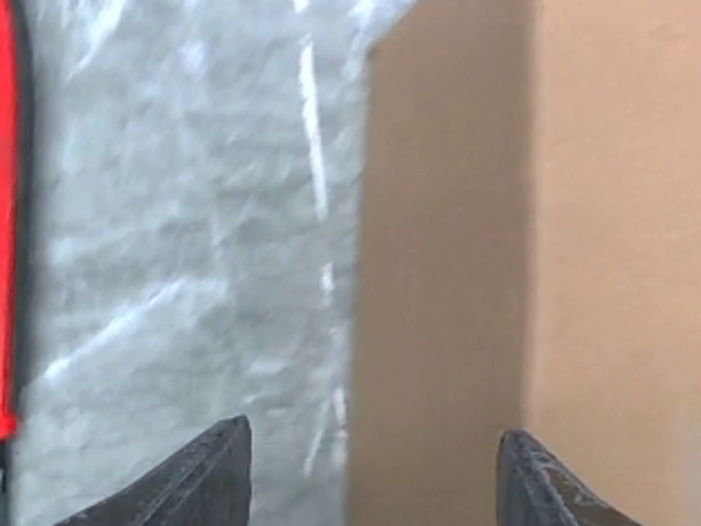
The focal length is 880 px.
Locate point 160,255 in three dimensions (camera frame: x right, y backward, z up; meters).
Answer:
(-0.057, -0.270, 0.002)

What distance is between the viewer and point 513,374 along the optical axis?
0.630ft

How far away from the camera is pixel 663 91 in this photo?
21.3 centimetres

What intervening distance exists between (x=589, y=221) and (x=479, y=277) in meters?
0.03

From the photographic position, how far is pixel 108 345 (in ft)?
0.85

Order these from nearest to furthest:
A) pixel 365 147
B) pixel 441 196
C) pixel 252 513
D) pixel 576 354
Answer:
1. pixel 576 354
2. pixel 441 196
3. pixel 252 513
4. pixel 365 147

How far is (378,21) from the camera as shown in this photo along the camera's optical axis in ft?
1.03

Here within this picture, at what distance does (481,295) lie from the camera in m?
0.21

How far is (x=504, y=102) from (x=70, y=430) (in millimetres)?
149

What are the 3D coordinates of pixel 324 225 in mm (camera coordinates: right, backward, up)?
(-8, -291, 12)

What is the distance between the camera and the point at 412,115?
0.26 m

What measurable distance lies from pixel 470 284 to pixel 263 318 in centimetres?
8.4

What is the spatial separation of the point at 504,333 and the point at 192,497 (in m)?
0.11

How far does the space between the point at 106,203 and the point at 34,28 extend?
2.17 inches

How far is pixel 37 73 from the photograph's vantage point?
0.27 metres

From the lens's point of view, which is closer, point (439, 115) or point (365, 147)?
point (439, 115)

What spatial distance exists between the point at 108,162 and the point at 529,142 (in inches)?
5.18

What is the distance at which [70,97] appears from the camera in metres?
0.27

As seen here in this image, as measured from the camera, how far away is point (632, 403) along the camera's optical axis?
0.19 m

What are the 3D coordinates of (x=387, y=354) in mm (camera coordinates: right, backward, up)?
(11, -257, -27)

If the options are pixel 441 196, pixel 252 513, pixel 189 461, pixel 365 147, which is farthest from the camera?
pixel 365 147

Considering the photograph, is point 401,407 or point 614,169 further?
point 401,407
